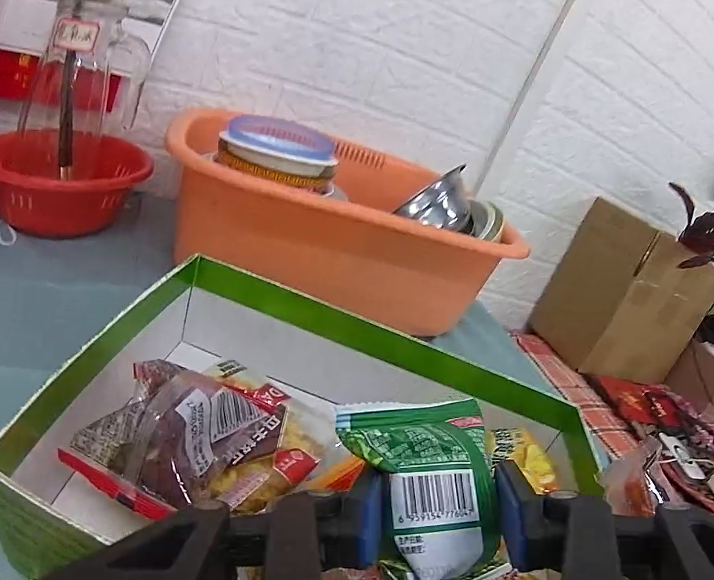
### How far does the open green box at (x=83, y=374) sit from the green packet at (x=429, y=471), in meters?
The real-world distance between the green packet at (x=429, y=471) and the open green box at (x=83, y=374) is approximately 0.168 m.

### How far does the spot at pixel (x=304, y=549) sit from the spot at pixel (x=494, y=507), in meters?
The real-world distance between the spot at pixel (x=494, y=507) and the spot at pixel (x=304, y=549) is approximately 0.064 m.

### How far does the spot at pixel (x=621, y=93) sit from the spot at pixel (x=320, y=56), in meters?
The real-world distance between the spot at pixel (x=320, y=56) and the spot at pixel (x=621, y=93) is approximately 0.448 m.

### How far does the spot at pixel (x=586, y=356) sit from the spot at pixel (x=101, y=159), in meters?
The real-world distance between the spot at pixel (x=101, y=159) and the spot at pixel (x=586, y=356) is approximately 0.697 m.

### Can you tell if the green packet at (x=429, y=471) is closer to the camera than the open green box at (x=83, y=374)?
Yes.

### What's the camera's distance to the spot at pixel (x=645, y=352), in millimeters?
From the viewpoint of this photo, the spot at pixel (x=645, y=352) is 737 mm away.

